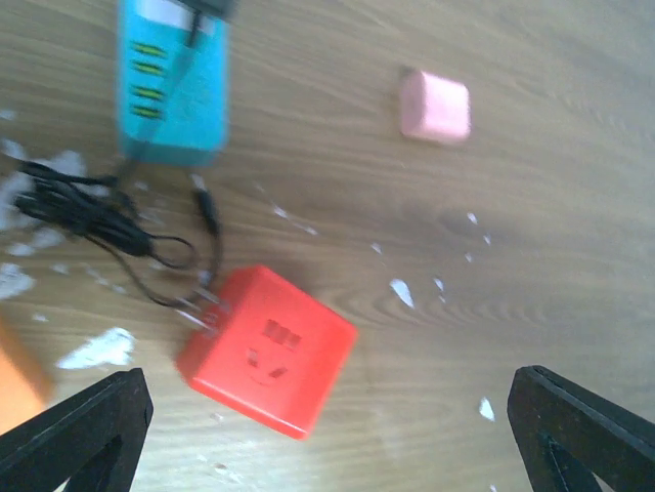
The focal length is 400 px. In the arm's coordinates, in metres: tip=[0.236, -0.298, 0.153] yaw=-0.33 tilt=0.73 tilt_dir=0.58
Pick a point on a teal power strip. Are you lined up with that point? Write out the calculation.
Teal power strip: at (171, 84)
Spot straight below the gripper: (233, 353)
Offset right in the image: about -0.024 m
Offset up in the image: about 0.126 m
Image right, in the arm's axes = (cos(yaw), sin(yaw)) = (cos(-0.33), sin(-0.33)) = (0.946, -0.324)
Image up, in the arm's axes = (-sin(yaw), cos(yaw)) = (0.324, 0.946)
Move = offset right * image right + offset up * image up = -0.024 * (0.946, -0.324) + 0.126 * (0.324, 0.946) = (0.018, 0.127) m
Target = tip + move = (0.236, -0.298) + (0.018, 0.127) = (0.254, -0.171) m
Distance to move = sqrt(0.018^2 + 0.127^2) = 0.128 m
Lined up (within 0.02 m)? 0.128 >= 0.02, so no
